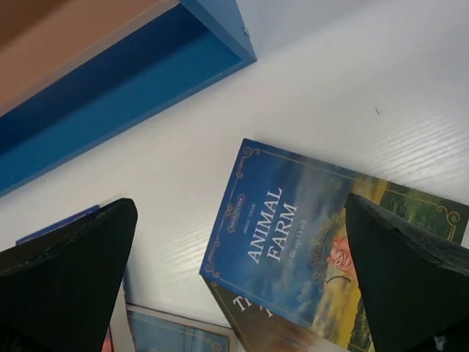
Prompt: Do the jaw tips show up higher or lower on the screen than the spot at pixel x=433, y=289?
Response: higher

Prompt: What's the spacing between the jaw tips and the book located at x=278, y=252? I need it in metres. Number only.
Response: 0.202

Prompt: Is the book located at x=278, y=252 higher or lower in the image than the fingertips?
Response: lower

